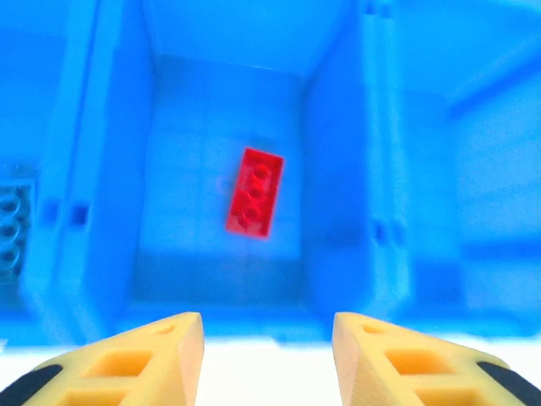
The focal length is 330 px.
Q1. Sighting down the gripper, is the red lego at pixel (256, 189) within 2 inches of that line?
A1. yep

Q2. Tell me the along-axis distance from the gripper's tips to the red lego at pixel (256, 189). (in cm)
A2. 16.8 centimeters

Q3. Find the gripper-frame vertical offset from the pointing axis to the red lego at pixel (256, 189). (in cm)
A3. down: 3.1 centimeters

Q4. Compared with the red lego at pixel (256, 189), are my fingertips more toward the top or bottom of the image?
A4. bottom

